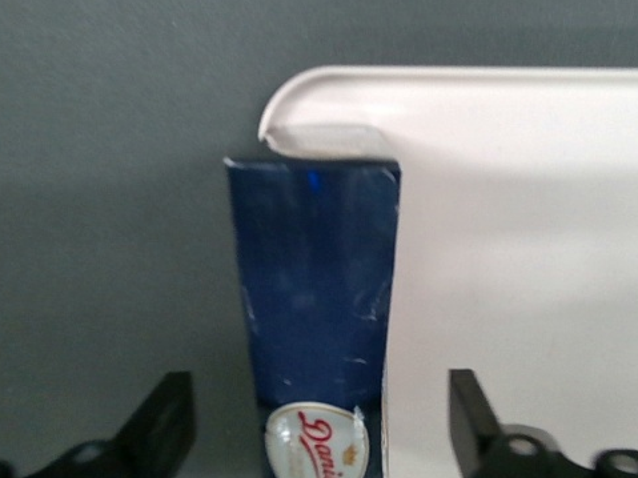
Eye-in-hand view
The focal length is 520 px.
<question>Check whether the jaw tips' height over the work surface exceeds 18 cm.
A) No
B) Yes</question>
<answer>A</answer>
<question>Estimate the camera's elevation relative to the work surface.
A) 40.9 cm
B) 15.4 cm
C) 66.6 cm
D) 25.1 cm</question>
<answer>D</answer>
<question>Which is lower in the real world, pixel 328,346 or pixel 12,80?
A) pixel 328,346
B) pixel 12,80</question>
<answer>B</answer>
